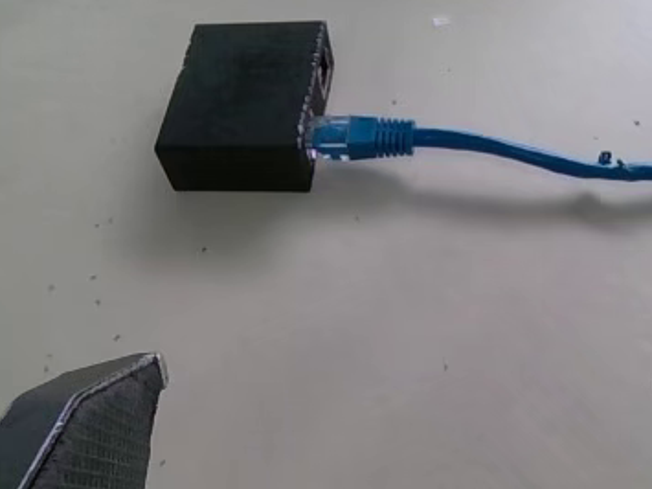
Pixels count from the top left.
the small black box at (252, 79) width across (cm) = 4.8
